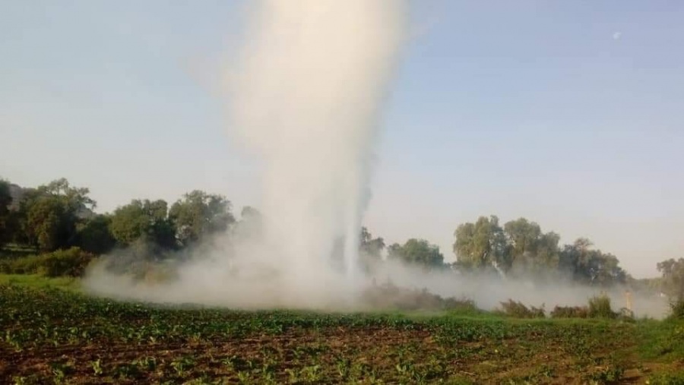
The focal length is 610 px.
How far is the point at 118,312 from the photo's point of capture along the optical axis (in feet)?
95.2

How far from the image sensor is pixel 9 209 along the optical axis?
75.9 metres

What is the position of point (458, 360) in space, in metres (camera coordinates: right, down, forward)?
(3.95, 5.69, 20.50)

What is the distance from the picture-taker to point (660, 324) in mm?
37875

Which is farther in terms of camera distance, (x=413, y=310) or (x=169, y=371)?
(x=413, y=310)

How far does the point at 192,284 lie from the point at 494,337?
3381 cm

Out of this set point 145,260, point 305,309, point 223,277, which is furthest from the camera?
point 145,260

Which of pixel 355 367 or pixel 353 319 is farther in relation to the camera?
pixel 353 319

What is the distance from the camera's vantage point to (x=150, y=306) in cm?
3584

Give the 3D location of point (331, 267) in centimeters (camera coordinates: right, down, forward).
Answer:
(-89, 653, 5256)

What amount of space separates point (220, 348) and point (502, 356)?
1026 cm

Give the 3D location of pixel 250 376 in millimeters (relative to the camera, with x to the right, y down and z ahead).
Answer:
(-2245, 4508, 14836)

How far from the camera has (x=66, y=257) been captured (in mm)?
58344

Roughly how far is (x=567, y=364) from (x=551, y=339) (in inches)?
375

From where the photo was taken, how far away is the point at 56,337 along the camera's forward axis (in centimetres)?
1856

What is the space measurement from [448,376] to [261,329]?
33.8 ft

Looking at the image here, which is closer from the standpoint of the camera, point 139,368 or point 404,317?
point 139,368

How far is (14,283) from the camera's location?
48.4 m

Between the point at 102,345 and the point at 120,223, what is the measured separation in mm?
64393

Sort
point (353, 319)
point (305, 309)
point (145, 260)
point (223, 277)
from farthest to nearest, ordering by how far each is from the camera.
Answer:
point (145, 260), point (223, 277), point (305, 309), point (353, 319)

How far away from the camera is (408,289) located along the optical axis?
5662 centimetres

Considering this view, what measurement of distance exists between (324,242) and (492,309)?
65.1 feet

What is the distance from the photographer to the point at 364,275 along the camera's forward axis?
57344 millimetres
